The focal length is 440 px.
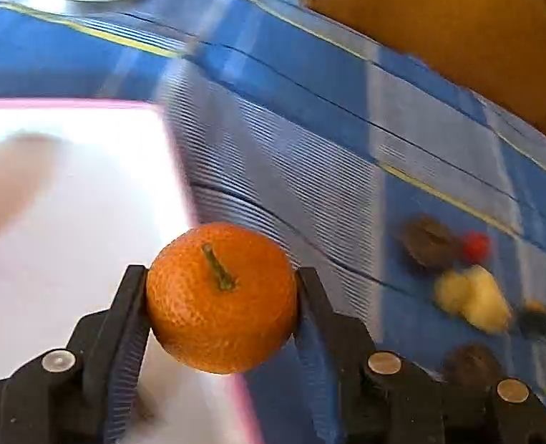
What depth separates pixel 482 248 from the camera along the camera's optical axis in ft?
1.064

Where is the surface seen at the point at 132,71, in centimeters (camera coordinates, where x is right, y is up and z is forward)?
(-9.9, 10.6, 28.8)

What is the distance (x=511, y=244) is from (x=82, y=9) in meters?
0.438

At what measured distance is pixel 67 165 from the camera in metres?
0.225

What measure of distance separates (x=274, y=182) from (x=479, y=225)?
0.674ft

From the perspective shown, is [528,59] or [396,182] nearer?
[396,182]

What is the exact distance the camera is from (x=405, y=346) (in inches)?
10.26

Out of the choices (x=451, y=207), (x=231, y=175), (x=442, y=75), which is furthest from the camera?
(x=442, y=75)

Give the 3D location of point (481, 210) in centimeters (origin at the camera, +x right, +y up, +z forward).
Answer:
(19.7, 0.5, 38.2)

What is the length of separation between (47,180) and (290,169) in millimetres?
160

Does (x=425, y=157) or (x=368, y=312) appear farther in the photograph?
(x=425, y=157)

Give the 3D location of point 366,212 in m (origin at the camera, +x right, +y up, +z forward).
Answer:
(0.067, 0.006, 0.313)

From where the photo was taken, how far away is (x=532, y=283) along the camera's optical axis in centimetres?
35.9

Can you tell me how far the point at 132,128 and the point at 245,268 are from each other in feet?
0.543

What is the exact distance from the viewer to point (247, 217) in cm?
24.0

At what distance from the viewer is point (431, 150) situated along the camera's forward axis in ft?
1.310

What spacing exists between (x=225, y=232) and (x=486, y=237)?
286mm

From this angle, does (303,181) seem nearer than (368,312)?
No

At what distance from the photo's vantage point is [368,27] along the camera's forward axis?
1.653 ft

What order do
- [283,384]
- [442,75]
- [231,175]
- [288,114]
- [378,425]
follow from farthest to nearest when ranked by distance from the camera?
[442,75], [288,114], [231,175], [283,384], [378,425]

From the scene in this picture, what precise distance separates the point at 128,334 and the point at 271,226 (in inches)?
6.47

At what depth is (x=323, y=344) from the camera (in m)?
0.087

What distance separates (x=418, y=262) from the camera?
29.1cm
